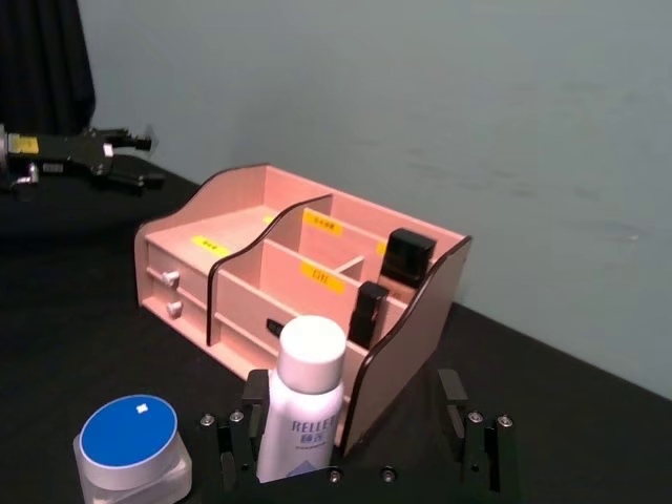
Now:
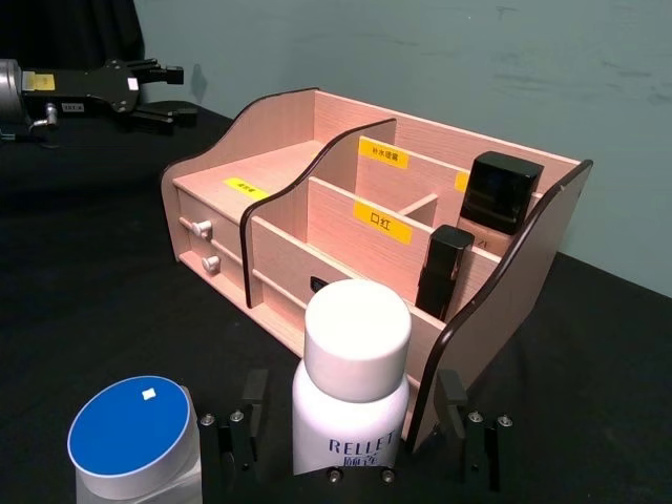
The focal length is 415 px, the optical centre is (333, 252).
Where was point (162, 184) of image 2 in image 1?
[135, 239]
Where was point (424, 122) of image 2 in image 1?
[354, 199]
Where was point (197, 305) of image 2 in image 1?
[161, 344]
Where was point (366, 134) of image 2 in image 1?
[309, 207]
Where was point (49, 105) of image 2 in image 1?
[32, 165]
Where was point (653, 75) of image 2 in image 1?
[515, 176]
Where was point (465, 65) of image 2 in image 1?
[386, 154]
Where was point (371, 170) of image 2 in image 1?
[312, 236]
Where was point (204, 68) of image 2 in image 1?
[156, 129]
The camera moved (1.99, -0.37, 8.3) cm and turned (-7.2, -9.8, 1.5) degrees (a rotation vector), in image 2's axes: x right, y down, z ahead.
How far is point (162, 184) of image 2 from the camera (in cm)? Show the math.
Match in image 1: (135, 239)
Lens distortion: small
Corrected for the turn = (135, 239) rotated by (7.2, 9.8, -1.5) degrees = (214, 193)
Disparity in x = 214 − 162 = 52 px
Pixels from centre = 214 − 333 = -119 px
Depth = (focal length × move right − pixels from centre × move ahead) ÷ disparity = (415 × 1.99 − (-119) × 8.3) ÷ 52 = (825.85 − (-987.7)) ÷ 52 = 1813.55 ÷ 52 = 34.9 cm
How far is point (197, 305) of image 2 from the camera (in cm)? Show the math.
Match in image 1: (161, 344)
Lens distortion: small
Corrected for the turn = (161, 344) rotated by (7.2, 9.8, -1.5) degrees = (243, 290)
Disparity in x = 243 − 197 = 46 px
Pixels from centre = 243 − 333 = -90 px
Depth = (focal length × move right − pixels from centre × move ahead) ÷ disparity = (415 × 1.99 − (-90) × 8.3) ÷ 46 = (825.85 − (-747)) ÷ 46 = 1572.85 ÷ 46 = 34.2 cm
